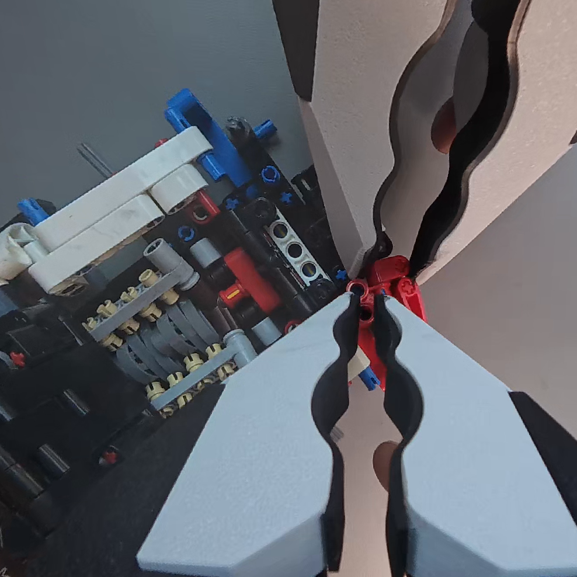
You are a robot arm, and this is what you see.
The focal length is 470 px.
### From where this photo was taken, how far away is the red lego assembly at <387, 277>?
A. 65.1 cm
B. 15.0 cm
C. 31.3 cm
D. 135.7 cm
B

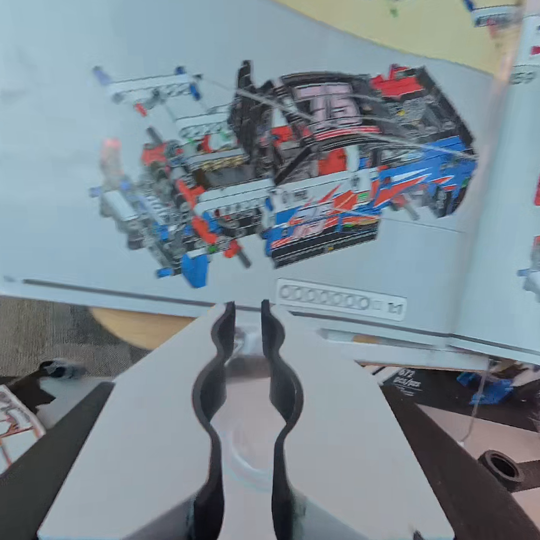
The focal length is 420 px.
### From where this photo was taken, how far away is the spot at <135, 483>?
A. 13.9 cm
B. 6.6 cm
B

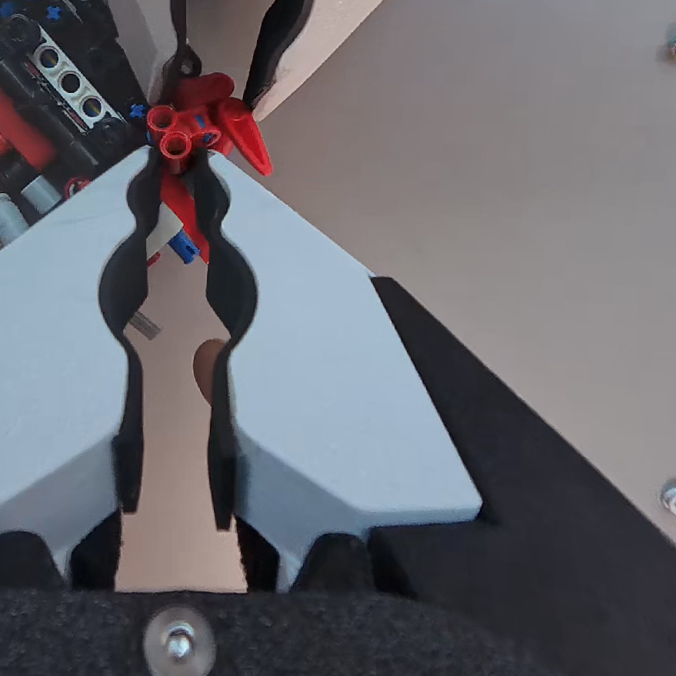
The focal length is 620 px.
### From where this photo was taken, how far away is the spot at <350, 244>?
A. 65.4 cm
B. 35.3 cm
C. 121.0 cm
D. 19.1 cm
D

